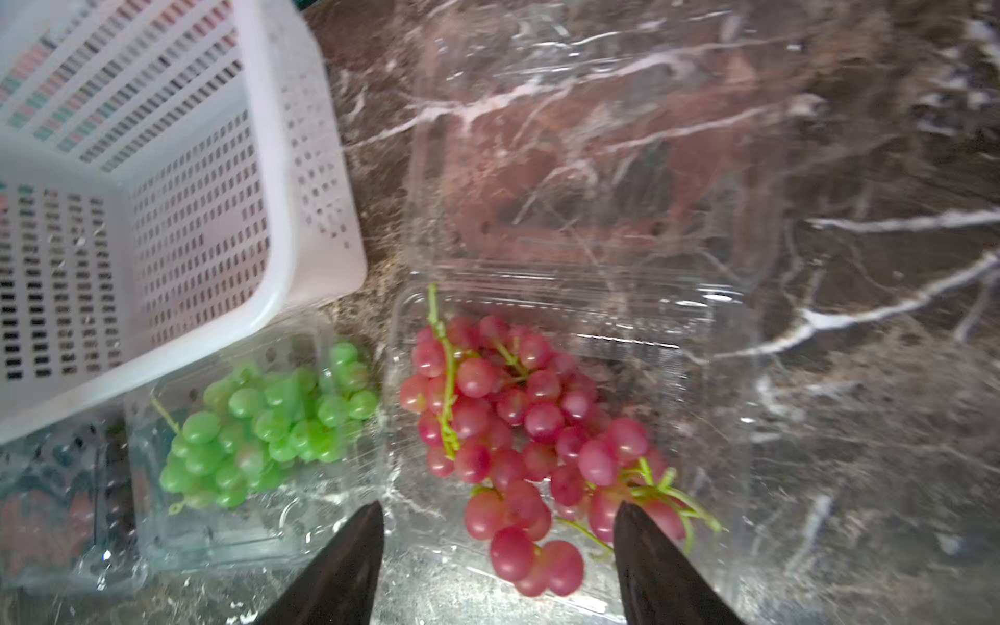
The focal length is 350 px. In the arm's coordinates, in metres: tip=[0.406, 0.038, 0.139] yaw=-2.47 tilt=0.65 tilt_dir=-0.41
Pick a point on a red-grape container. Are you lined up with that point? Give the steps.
Red-grape container: pixel (595, 209)
Spot straight below the gripper: (554, 446)
Offset right in the image ~ 0.021 m
Offset up in the image ~ 0.124 m
Image right, in the arm's axes = (cos(yaw), sin(yaw)) = (cos(-2.47), sin(-2.47)) = (-0.783, -0.622)
Image up, in the arm's axes = (-sin(yaw), cos(yaw)) = (0.622, -0.783)
Move = offset right * image right + offset up * image up = 0.021 * (-0.783, -0.622) + 0.124 * (0.622, -0.783) = (0.061, -0.110) m
Goal = tip + move = (0.406, 0.038) + (0.061, -0.110) = (0.467, -0.072) m
Length of the move = sqrt(0.061**2 + (-0.110)**2) = 0.126 m
Lined up (within 0.02 m)? 0.126 >= 0.02, so no
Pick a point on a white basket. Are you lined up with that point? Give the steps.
White basket: pixel (178, 220)
Spot straight below the gripper: (554, 446)
Offset right in the image ~ -0.352 m
Offset up in the image ~ 0.160 m
Image right, in the arm's axes = (cos(yaw), sin(yaw)) = (cos(-2.47), sin(-2.47)) = (-0.783, -0.622)
Image up, in the arm's axes = (-sin(yaw), cos(yaw)) = (0.622, -0.783)
Move = offset right * image right + offset up * image up = -0.352 * (-0.783, -0.622) + 0.160 * (0.622, -0.783) = (0.375, 0.094) m
Goal = tip + move = (0.406, 0.038) + (0.375, 0.094) = (0.781, 0.132) m
Length of the move = sqrt(0.375**2 + 0.094**2) = 0.387 m
Lined up (within 0.02 m)? 0.387 >= 0.02, so no
